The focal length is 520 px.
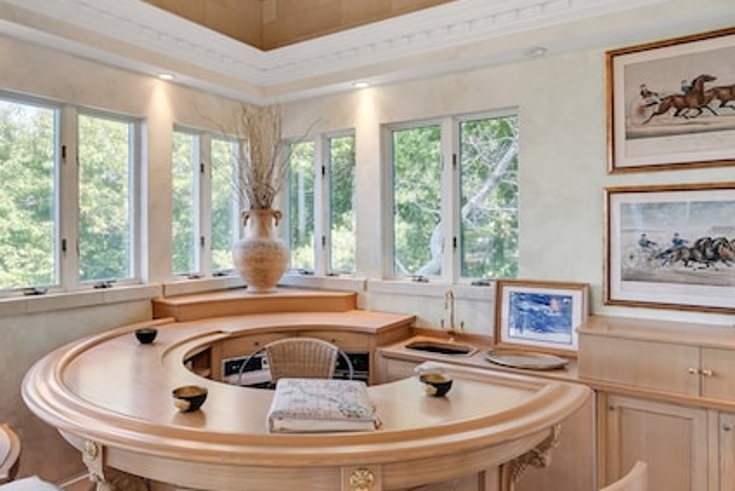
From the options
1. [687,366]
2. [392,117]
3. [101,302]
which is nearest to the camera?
[687,366]

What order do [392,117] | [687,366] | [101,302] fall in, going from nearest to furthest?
[687,366] < [101,302] < [392,117]

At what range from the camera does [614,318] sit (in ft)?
10.1

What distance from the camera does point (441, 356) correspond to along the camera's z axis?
3180 millimetres

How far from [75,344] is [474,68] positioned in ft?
9.59

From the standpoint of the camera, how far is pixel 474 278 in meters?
3.68

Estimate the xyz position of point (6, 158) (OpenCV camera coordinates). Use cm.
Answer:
(-204, -49, 274)

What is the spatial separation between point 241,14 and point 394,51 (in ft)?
4.85

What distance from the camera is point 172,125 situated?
3675 millimetres

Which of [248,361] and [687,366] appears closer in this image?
[687,366]

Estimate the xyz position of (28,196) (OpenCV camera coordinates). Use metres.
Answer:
(-1.98, -0.28, 2.85)

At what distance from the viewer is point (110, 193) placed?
3323mm

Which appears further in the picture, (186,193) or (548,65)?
(186,193)

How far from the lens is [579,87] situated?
317 cm

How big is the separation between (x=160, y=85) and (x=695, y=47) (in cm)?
326

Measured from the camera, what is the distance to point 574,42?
3.03m

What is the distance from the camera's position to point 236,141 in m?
4.28

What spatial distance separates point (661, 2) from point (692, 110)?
0.58 meters

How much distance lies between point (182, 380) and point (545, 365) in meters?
1.89

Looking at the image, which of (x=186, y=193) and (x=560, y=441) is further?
(x=186, y=193)

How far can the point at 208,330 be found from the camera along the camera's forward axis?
3.16 m

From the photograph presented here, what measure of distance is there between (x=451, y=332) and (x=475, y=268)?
1.54 feet

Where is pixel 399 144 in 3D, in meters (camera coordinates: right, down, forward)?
(0.23, -0.77, 3.96)
